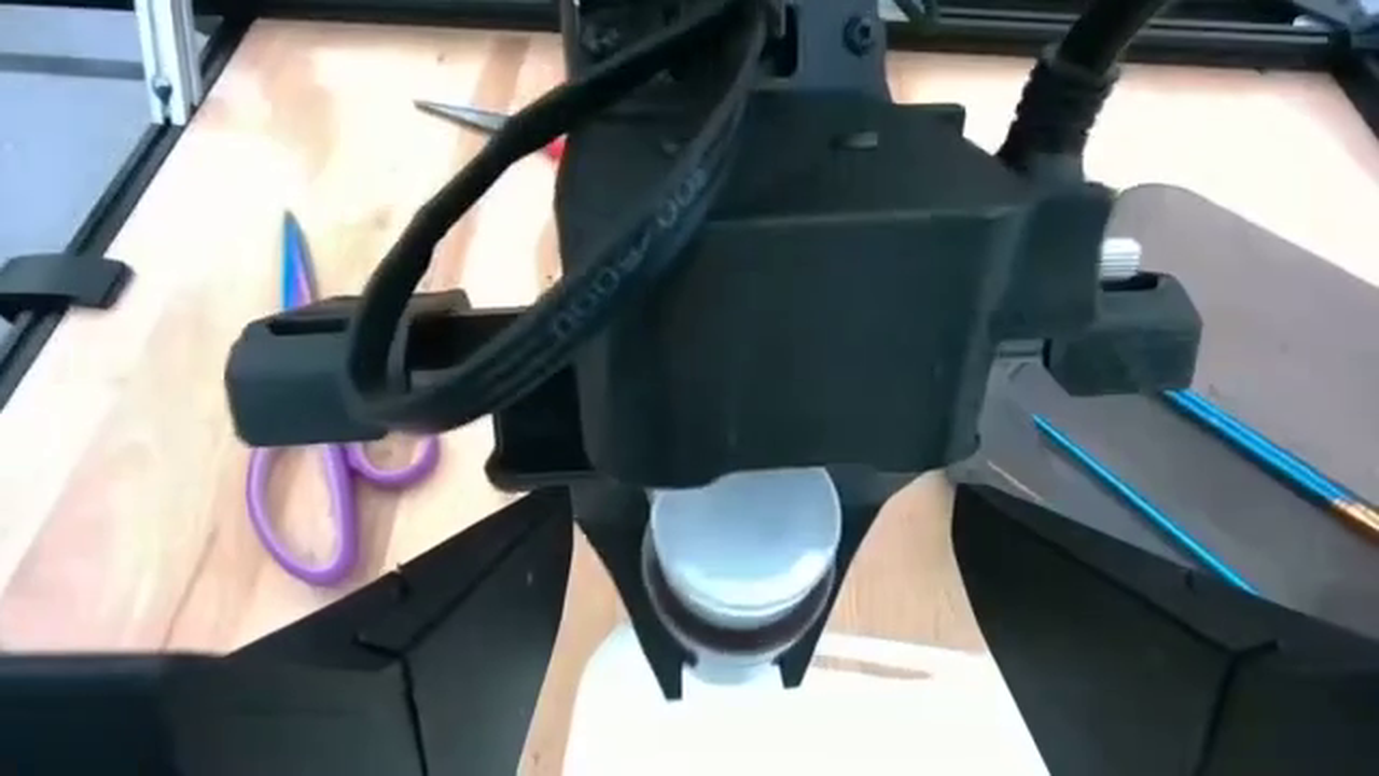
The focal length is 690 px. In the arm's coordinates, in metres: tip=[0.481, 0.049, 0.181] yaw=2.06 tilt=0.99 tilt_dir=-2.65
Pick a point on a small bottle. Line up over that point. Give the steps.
Small bottle: at (742, 546)
Where the gripper would land: (760, 508)
Error right in the picture ≈ -0.003 m
Error up in the picture ≈ -0.004 m
Picture right, in the arm's axes = (cos(yaw), sin(yaw)) = (cos(2.06), sin(2.06)) = (-0.470, 0.883)
Picture up, in the arm's axes = (-sin(yaw), cos(yaw)) = (-0.883, -0.470)
Move = error right × picture right + error up × picture up = -0.003 × (-0.470, 0.883) + (-0.004) × (-0.883, -0.470) = (0.005, -0.001) m
Target = tip + move = (0.481, 0.049) + (0.005, -0.001) = (0.486, 0.048) m
Distance to move = √(0.005² + (-0.001)²) = 0.005 m
Lined up to begin with (within 0.02 m)? 0.005 < 0.02, so yes
